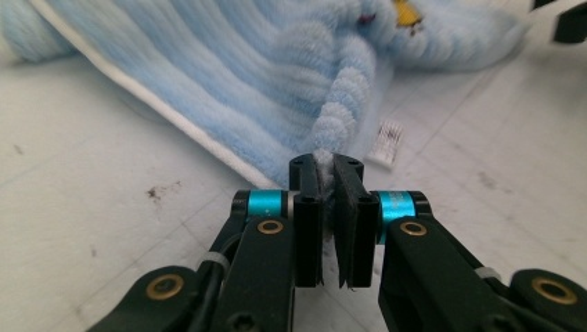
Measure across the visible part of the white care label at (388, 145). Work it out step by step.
Real size ≈ 1.2 cm
Edge pixels: (375, 139), (398, 149)
Size in pixels = √((398 − 375)² + (149 − 139)²) = 25 px
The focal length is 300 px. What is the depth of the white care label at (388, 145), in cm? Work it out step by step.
Depth = focal length × real size ÷ size in pixels = 300 × 1.2 ÷ 25 = 14.4 cm
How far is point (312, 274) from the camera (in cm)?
7.9
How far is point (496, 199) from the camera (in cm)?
13.4
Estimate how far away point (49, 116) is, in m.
0.129
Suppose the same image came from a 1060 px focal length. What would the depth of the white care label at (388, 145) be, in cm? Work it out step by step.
Depth = focal length × real size ÷ size in pixels = 1060 × 1.2 ÷ 25 = 50.9 cm
